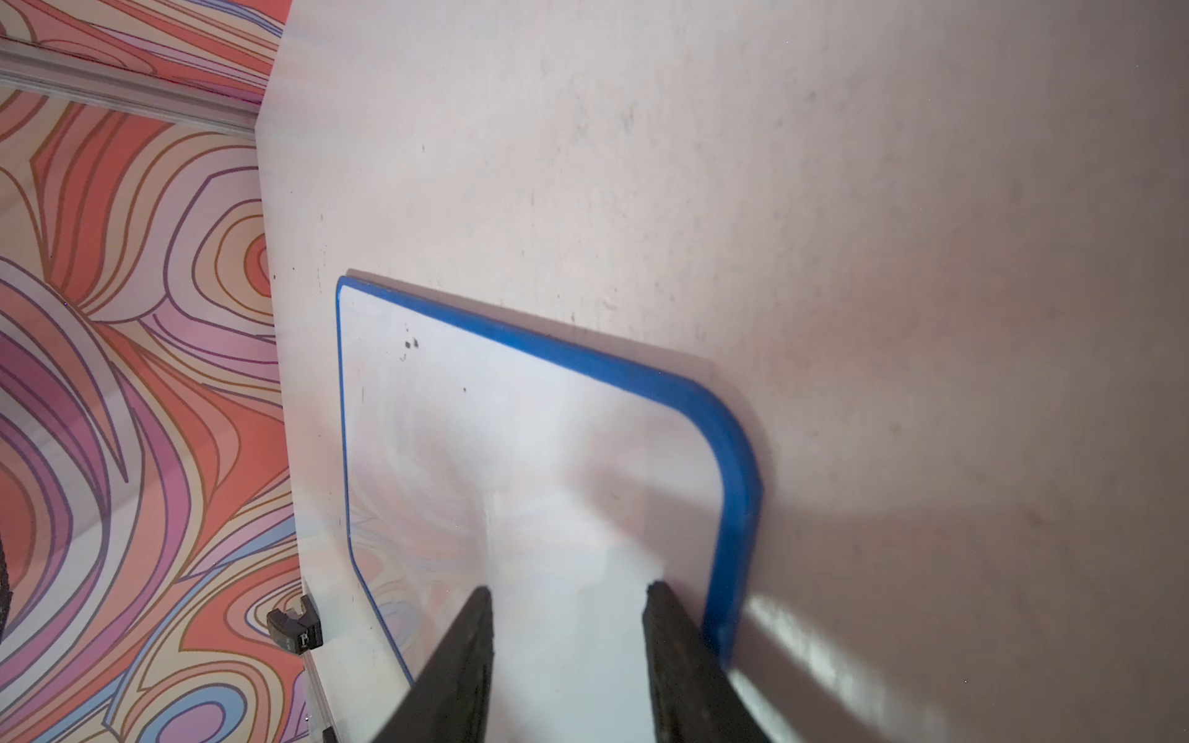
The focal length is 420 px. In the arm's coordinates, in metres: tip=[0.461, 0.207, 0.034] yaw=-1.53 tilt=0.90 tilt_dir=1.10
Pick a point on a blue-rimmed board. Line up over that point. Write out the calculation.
Blue-rimmed board: pixel (551, 473)
Going straight down, the gripper lands at: (634, 576)
Gap right in the picture ≈ -0.031 m
Gap up in the picture ≈ 0.019 m
Picture right, in the arm's axes = (cos(yaw), sin(yaw)) = (cos(-1.53), sin(-1.53)) = (0.041, -0.999)
Picture up, in the arm's axes = (-sin(yaw), cos(yaw)) = (0.999, 0.041)
Move = gap right × picture right + gap up × picture up = -0.031 × (0.041, -0.999) + 0.019 × (0.999, 0.041) = (0.018, 0.032) m
Target = tip + move = (0.461, 0.207) + (0.018, 0.032) = (0.479, 0.239) m
Distance to move = √(0.018² + 0.032²) = 0.037 m
Lined up before the move (within 0.02 m)? 0.037 ≥ 0.02, so no
